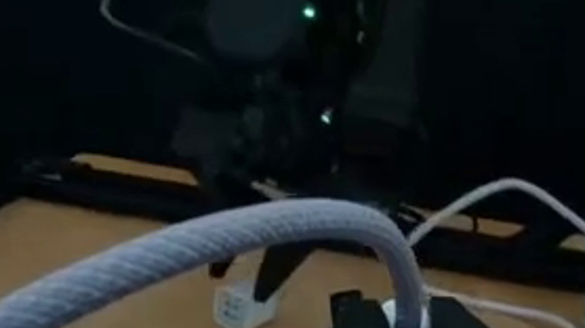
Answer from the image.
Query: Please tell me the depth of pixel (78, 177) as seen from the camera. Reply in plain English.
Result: It's 76.6 cm away.
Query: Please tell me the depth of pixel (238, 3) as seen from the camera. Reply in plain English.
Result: It's 40.8 cm away.
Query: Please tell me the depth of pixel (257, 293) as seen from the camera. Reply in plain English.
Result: It's 47.5 cm away.
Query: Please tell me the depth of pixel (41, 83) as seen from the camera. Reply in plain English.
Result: It's 132.9 cm away.
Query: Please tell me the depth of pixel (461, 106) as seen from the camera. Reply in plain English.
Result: It's 104.3 cm away.
